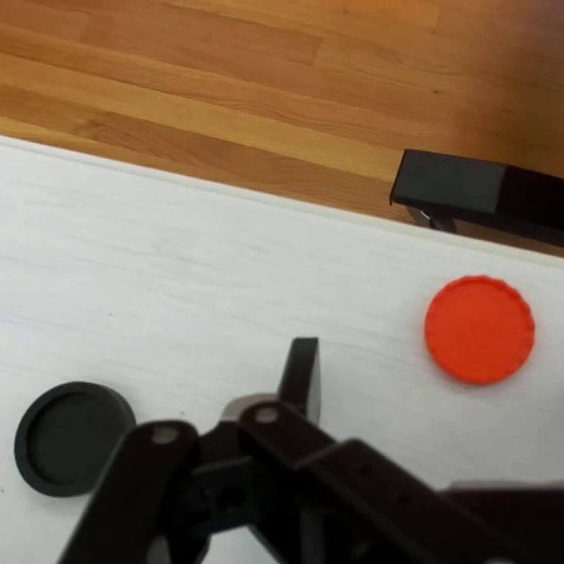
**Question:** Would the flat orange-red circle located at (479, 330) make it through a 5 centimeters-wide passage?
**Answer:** yes

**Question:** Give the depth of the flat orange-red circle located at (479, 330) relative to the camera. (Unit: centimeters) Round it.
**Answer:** Estimated at 17 centimeters.

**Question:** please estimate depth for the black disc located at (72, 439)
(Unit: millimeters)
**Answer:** Maybe 160 millimeters.

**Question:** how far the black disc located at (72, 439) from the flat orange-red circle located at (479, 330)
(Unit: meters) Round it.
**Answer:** About 0.12 meters.

